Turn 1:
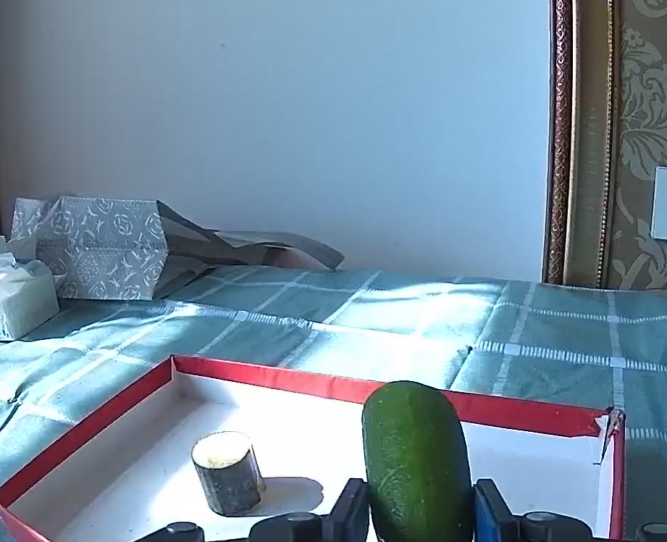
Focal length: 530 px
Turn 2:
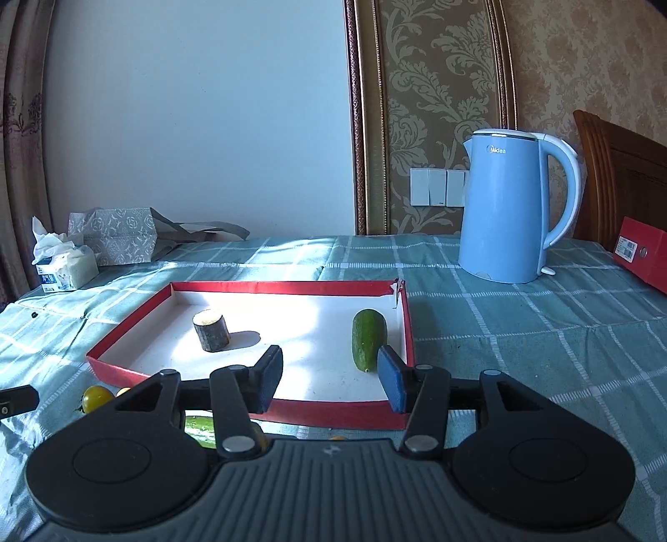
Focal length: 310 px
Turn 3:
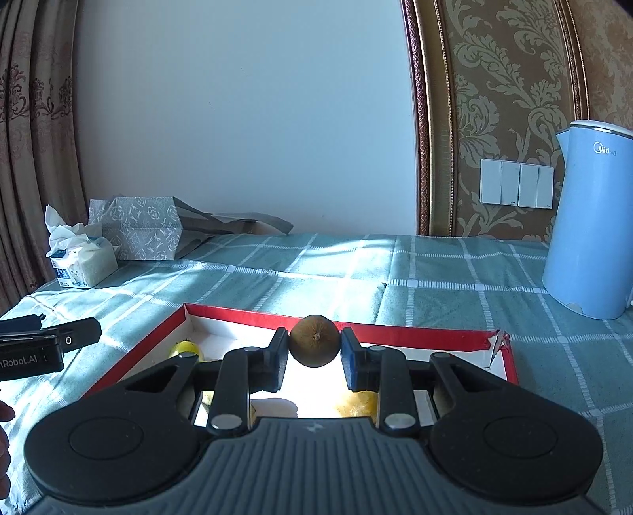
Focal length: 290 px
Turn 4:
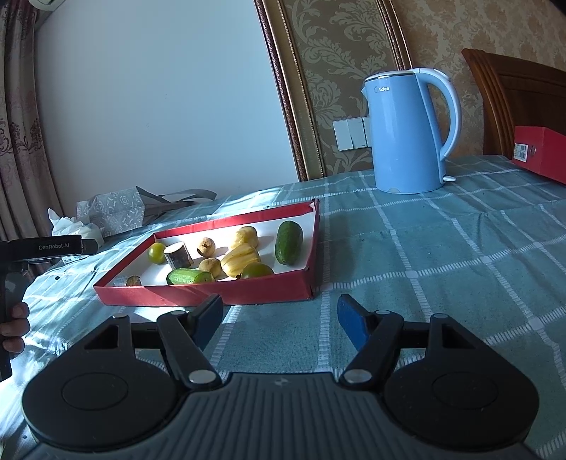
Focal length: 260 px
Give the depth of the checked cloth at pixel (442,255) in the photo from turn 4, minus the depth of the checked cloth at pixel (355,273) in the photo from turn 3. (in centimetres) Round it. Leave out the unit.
-16
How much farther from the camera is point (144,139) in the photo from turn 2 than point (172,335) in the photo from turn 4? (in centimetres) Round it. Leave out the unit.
70
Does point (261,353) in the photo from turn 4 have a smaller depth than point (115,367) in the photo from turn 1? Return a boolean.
True
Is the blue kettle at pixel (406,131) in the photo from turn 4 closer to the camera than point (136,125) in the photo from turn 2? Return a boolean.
True
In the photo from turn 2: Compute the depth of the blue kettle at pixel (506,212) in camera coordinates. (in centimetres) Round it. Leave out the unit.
40
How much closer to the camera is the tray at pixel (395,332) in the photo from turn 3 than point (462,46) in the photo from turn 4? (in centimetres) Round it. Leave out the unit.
32
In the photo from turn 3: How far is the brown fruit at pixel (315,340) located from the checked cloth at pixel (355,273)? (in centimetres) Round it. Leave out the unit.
29
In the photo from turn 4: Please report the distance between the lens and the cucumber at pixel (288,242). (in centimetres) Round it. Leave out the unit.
30
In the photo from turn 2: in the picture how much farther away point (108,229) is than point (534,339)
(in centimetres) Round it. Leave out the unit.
28
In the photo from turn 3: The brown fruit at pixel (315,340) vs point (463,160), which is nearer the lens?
brown fruit at pixel (315,340)
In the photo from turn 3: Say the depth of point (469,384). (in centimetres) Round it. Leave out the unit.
7
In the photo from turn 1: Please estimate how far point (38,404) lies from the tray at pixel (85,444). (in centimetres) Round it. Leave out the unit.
13
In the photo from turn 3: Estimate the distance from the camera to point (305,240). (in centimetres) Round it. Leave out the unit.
54
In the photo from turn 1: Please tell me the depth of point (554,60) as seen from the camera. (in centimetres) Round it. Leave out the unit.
56
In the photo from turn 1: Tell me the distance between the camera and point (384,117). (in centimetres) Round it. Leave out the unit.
74
